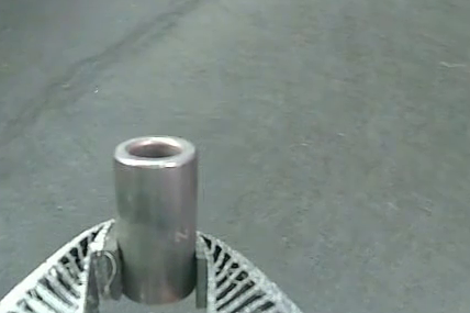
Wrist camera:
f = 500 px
Query: How far away does the grey sleeve sit from the point where this was shot in centimetres? Tell me briefly.
Result: Looks like 11.2 cm.
Query: Give me the width of the grey sleeve, please. Answer in centimetres. Tell me briefly.
Result: Best guess: 1.9 cm.
Query: how long is the grey sleeve actually, not in the image
Answer in centimetres. Tell me briefly.
Result: around 4.1 cm
